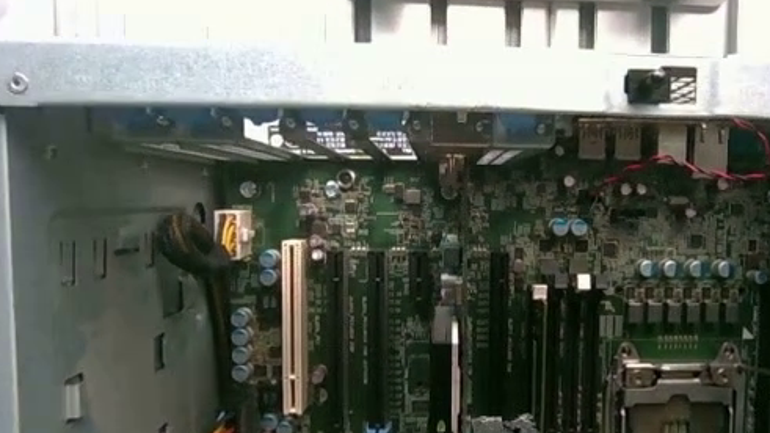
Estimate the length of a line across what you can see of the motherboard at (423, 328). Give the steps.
True span ≈ 27.1 cm
Opposite edges: (233, 338), (757, 313)
Span in pixels = √((757 − 233)² + (338 − 313)²) = 525 px
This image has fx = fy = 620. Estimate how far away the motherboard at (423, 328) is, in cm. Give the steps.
Depth = focal length × true span ÷ span in pixels = 620 × 27.1 ÷ 525 = 32.0 cm
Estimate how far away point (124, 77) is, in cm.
15.7
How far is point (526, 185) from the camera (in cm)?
31.6
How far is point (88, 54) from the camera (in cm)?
15.5
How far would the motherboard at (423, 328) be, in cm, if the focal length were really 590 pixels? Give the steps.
Depth = focal length × true span ÷ span in pixels = 590 × 27.1 ÷ 525 = 30.5 cm
